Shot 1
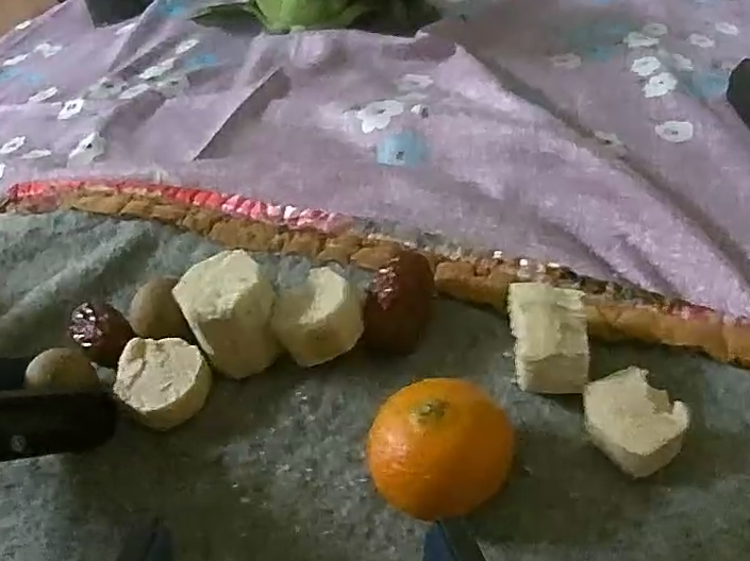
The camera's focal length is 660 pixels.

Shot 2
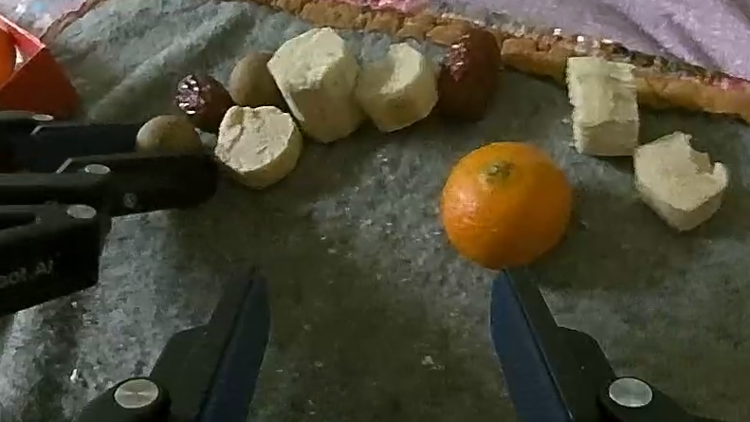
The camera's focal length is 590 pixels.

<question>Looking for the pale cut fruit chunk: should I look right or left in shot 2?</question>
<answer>left</answer>
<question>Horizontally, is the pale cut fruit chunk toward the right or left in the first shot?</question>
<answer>left</answer>
